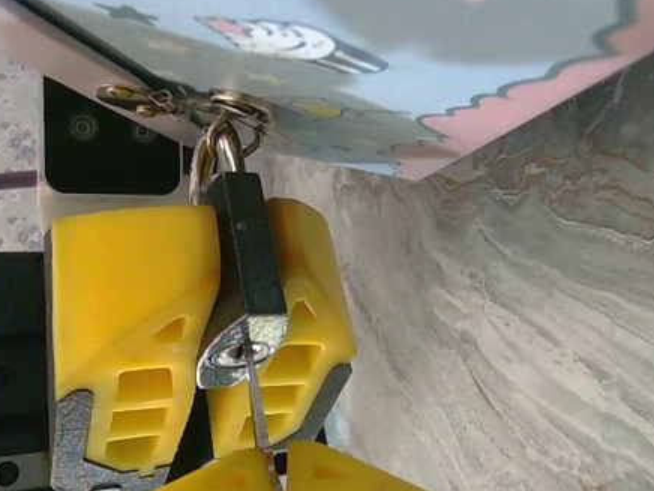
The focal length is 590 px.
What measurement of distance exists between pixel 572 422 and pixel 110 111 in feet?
0.514

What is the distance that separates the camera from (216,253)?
0.299 feet

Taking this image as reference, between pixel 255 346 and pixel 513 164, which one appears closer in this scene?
pixel 255 346

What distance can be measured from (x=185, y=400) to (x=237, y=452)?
0.069 feet

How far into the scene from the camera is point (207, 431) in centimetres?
13.0

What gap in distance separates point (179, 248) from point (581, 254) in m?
0.117

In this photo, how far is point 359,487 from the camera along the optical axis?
76mm

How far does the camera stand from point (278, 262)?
9.0 cm

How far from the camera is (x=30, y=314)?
142 mm

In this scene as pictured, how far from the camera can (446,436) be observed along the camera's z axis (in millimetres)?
258

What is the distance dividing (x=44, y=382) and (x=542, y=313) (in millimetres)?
142

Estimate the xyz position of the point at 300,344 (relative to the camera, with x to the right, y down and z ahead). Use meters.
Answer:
(-0.005, 0.018, 0.108)

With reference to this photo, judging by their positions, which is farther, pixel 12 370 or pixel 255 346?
pixel 12 370

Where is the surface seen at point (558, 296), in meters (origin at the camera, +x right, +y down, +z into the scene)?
(0.066, 0.015, 0.174)

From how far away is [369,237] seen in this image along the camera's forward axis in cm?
34.2

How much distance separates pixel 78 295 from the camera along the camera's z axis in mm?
89

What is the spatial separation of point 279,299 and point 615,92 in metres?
0.107

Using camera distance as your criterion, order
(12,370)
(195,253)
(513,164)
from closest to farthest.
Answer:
(195,253)
(12,370)
(513,164)

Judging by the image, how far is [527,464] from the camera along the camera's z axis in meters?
0.197

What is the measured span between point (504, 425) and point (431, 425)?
69mm

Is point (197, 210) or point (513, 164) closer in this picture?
point (197, 210)

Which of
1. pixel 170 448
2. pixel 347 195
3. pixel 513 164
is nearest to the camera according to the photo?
pixel 170 448

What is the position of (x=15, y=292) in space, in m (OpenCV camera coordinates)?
(-0.080, 0.012, 0.143)
